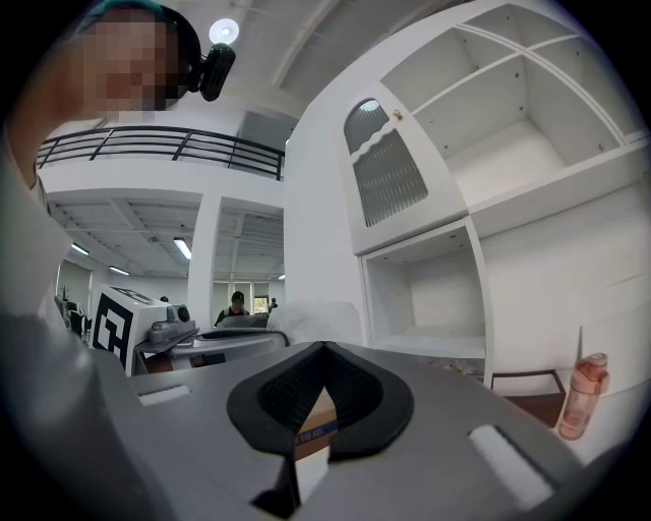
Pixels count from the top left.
The camera is separated from the spot at pixel 419,145 by 277 millimeters.
The distance separating the spot at pixel 242,162 and the spot at pixel 403,270 is roughly 2710 millimeters.
From the lens, the spot at pixel 390,177 is about 355 millimeters away.
The camera is separated from the spot at pixel 242,162 by 2008 millimeters.
The picture puts the spot at pixel 351,163 at a depth of 478 millimeters.
Compared with the spot at pixel 403,270, the spot at pixel 237,276 is farther from the lens by 3741 millimeters.
The range from the camera to the spot at pixel 400,150 is 325 millimeters.
